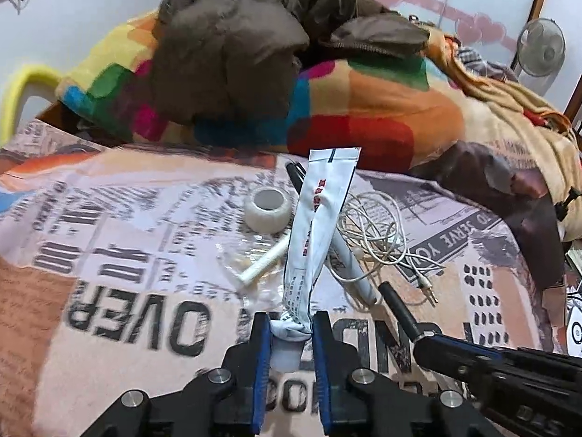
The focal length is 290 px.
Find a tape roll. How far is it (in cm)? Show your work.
Pixel: (268, 208)
Edge pixels: (256, 232), (279, 190)
Size in pixels = sqrt((279 - 256)^2 + (232 - 190)^2) = 48 px
True size ≈ 4.0 cm
Distance from the camera = focal length * true size / size in pixels = 290 * 4.0 / 48 = 24.2 cm
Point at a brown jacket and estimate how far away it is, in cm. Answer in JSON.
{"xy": [245, 41], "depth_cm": 22.6}
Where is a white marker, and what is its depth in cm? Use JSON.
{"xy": [350, 266], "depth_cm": 21.1}
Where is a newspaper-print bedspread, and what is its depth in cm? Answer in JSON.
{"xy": [104, 322], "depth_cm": 17.3}
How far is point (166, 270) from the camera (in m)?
0.207
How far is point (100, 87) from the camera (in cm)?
40.6
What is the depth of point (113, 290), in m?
0.190
